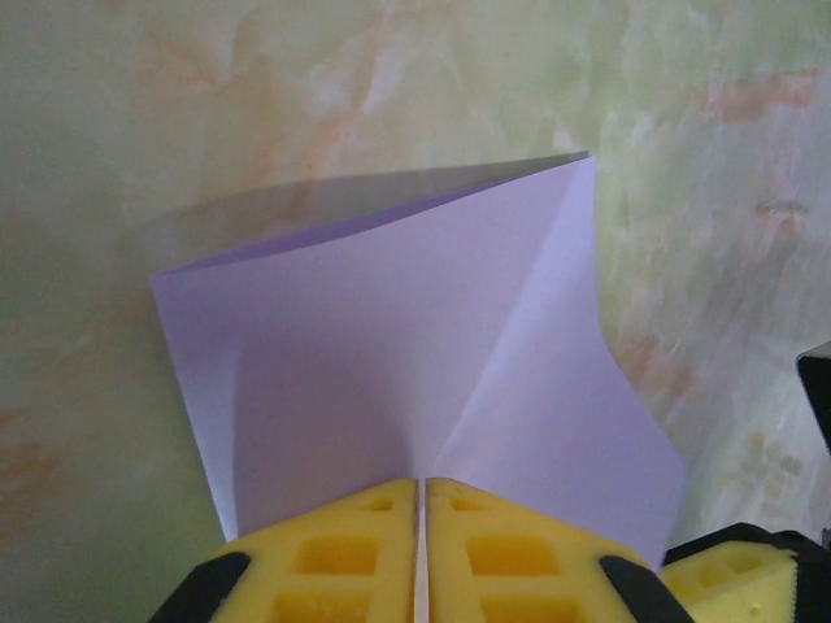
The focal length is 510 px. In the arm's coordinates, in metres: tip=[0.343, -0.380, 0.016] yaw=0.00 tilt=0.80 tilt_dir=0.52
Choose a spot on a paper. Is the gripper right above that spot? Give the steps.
Paper: pixel (416, 352)
Where the gripper would land: (421, 470)
Error right in the picture ≈ -0.002 m
Error up in the picture ≈ 0.023 m
Picture right, in the arm's axes = (cos(yaw), sin(yaw)) = (cos(0.00), sin(0.00)) = (1.000, 0.000)
Picture up, in the arm's axes = (-sin(yaw), cos(yaw)) = (0.000, 1.000)
Move = error right × picture right + error up × picture up = -0.002 × (1.000, 0.000) + 0.023 × (0.000, 1.000) = (-0.002, 0.023) m
Target = tip + move = (0.343, -0.380) + (-0.002, 0.023) = (0.341, -0.357) m
Length of the move = √((-0.002)² + 0.023²) = 0.023 m
Lined up (within 0.02 m)? 0.023 ≥ 0.02, so no
